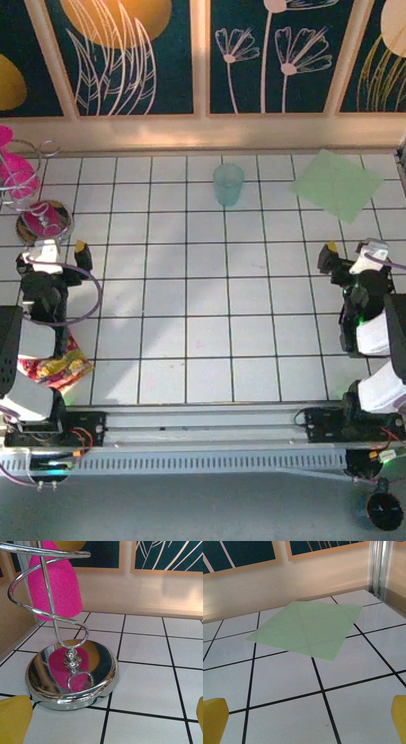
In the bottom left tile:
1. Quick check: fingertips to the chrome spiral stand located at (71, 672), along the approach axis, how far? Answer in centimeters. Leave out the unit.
13.8
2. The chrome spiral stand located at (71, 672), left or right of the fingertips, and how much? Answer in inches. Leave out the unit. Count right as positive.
-2.5
